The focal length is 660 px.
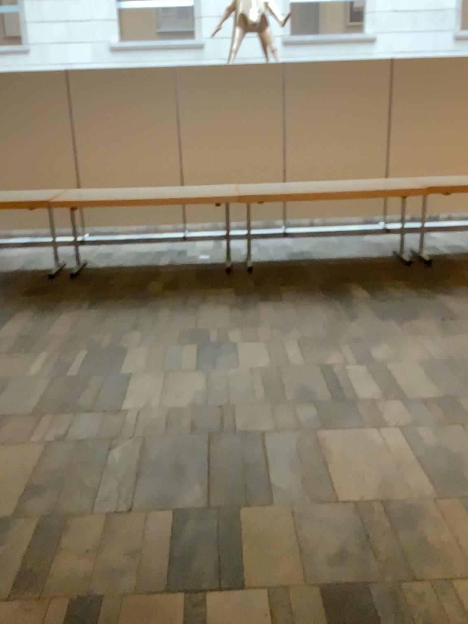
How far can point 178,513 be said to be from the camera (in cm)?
256

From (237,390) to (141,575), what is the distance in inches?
59.9

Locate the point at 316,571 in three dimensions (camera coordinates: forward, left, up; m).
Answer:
(2.22, -0.28, -0.88)

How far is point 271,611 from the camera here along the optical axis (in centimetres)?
205

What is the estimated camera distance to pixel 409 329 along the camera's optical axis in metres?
4.52

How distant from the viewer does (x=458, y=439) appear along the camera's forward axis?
3.04 meters

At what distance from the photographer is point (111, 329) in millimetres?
4744

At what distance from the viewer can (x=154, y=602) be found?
2.10 m

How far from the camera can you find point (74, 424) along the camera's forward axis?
10.8 ft

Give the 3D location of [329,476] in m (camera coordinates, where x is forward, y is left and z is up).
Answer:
(2.78, -0.40, -0.70)

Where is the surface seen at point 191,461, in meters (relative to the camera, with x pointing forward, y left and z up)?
(2.93, 0.19, -0.67)

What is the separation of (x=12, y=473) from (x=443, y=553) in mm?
1791

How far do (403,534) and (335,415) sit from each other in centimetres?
99

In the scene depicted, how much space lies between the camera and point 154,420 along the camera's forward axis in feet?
10.9

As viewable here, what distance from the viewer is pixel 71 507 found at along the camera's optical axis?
2.61 meters

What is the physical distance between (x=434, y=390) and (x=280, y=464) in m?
1.15
